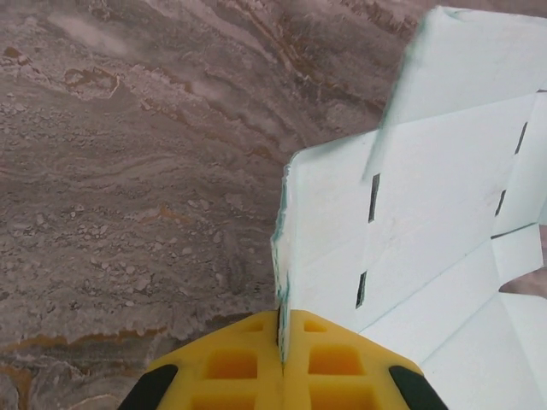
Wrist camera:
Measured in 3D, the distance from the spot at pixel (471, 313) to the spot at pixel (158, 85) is 0.246 meters.
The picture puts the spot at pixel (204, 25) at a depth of 0.191 meters.
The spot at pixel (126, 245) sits 0.140 meters from the camera.
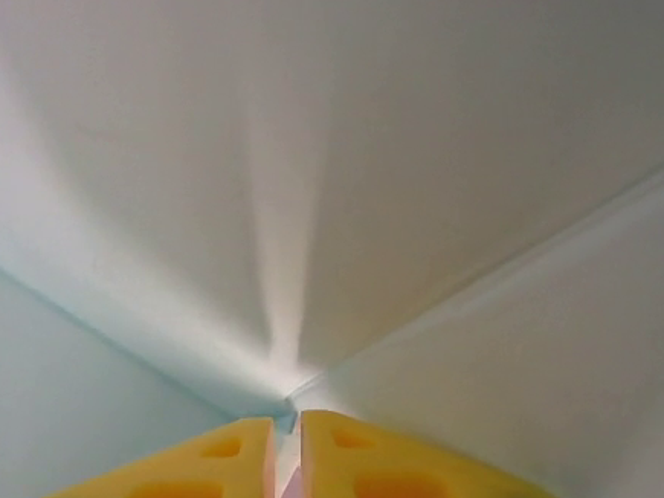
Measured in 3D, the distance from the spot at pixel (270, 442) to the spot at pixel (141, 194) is 0.042 meters.
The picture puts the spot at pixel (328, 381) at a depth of 0.107 meters.
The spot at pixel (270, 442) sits 0.083 meters from the camera.
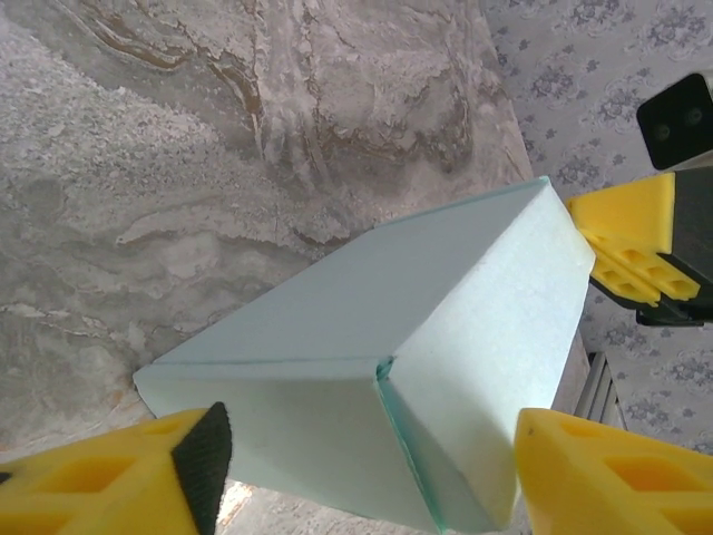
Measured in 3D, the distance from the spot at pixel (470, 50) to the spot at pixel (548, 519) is 0.450 meters.
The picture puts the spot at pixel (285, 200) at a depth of 0.210 meters.
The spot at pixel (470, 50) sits 0.434 meters from the camera.
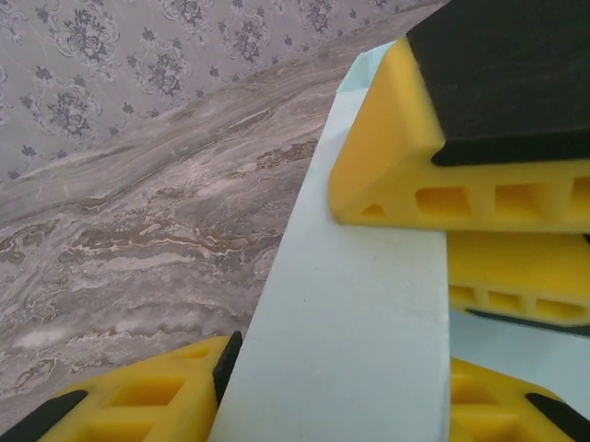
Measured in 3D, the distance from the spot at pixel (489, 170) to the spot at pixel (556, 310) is 0.054 meters.
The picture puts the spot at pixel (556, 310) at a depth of 0.087 meters.
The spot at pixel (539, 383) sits 0.145 meters from the camera.
